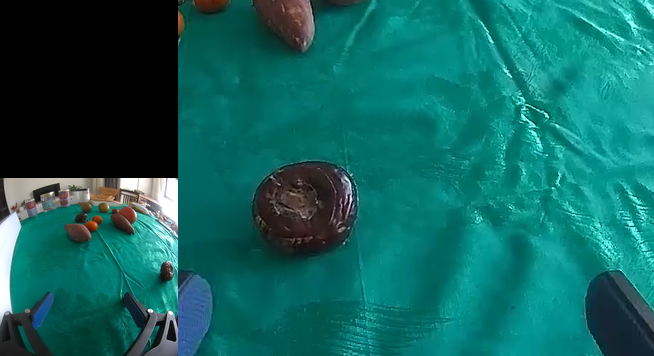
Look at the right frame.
the dark fruit at (305, 207) real width = 45 millimeters
sensor-to-dark fruit at (305, 207) distance = 182 millimeters
dist the dark fruit at (305, 207) to the desk at (605, 111) = 202 millimeters
the desk at (605, 111) distance from lens = 269 millimeters
